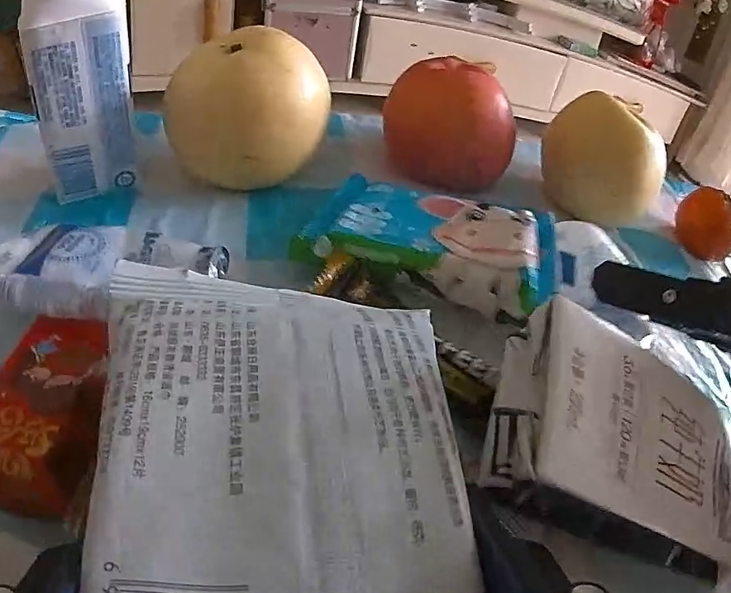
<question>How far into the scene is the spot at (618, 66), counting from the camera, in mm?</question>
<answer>It's about 1258 mm away.</answer>
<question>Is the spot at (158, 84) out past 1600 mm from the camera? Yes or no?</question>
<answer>no</answer>
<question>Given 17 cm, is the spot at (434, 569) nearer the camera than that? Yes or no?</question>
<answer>yes</answer>
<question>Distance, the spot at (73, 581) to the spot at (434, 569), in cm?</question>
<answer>Straight line: 6.7 cm.</answer>
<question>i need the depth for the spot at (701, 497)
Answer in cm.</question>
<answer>It's 11.4 cm away.</answer>
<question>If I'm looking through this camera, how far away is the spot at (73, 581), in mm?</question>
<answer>It's about 66 mm away.</answer>
